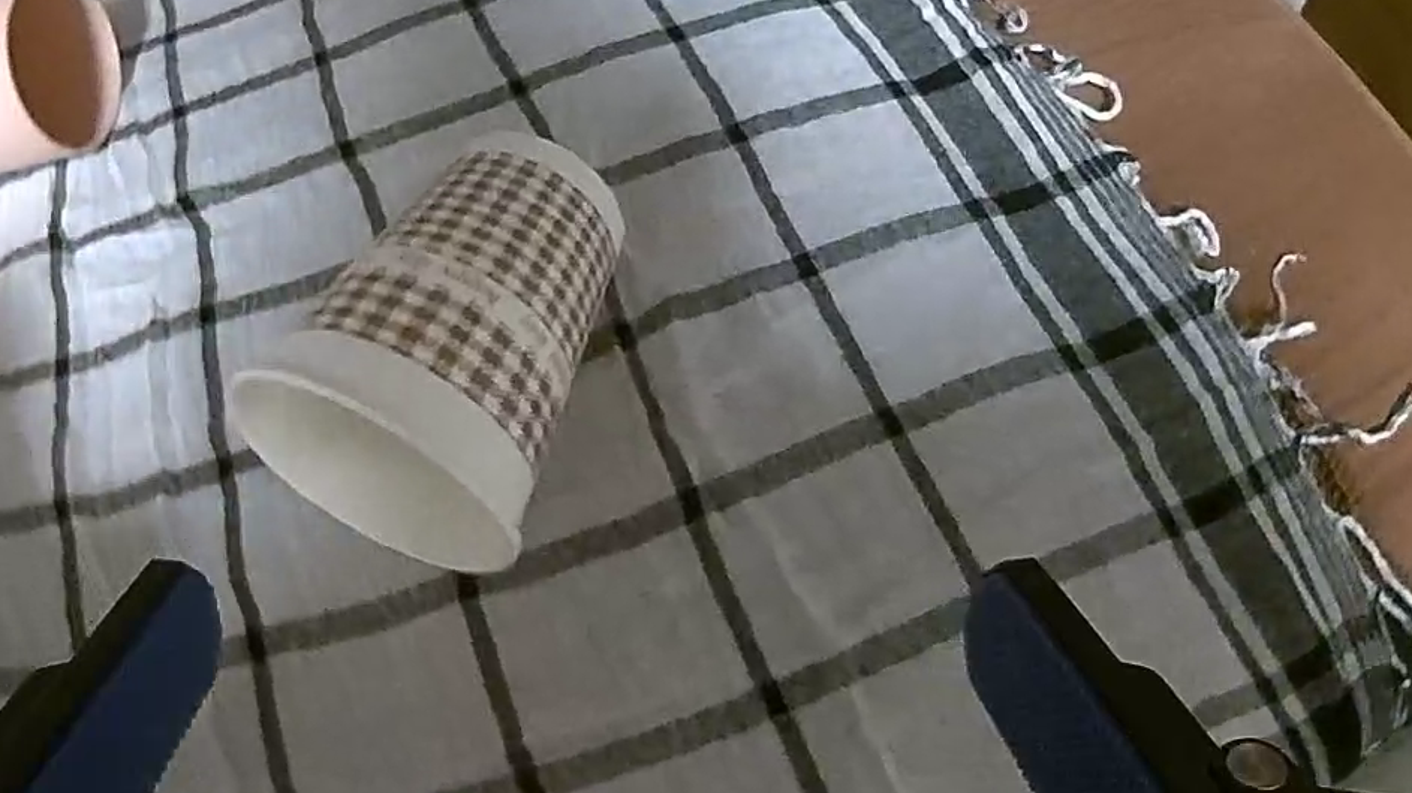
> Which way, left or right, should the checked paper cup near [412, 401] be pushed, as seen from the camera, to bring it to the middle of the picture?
Right.
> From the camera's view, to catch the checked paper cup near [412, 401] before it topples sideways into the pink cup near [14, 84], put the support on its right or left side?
Left.
